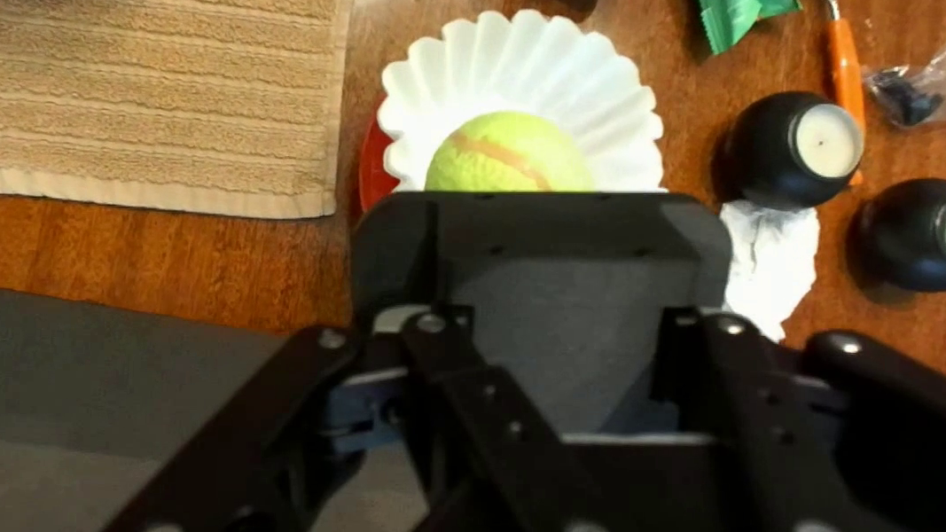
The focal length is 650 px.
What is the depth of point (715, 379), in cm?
10.3
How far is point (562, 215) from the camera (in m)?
0.154
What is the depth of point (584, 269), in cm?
13.4
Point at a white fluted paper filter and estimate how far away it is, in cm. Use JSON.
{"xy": [525, 65], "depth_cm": 29.7}
